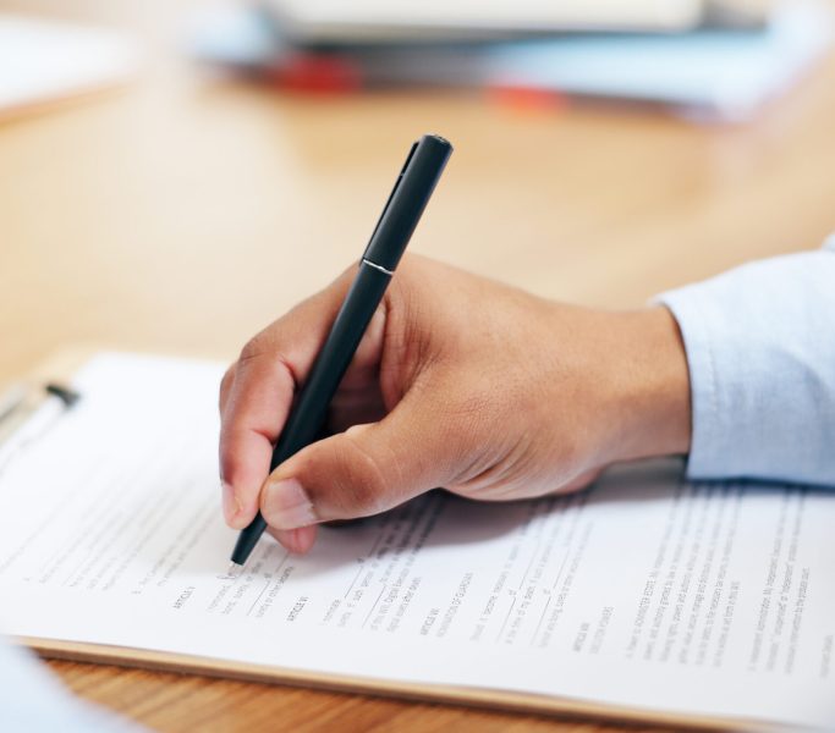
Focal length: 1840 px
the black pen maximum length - 0.132 meters
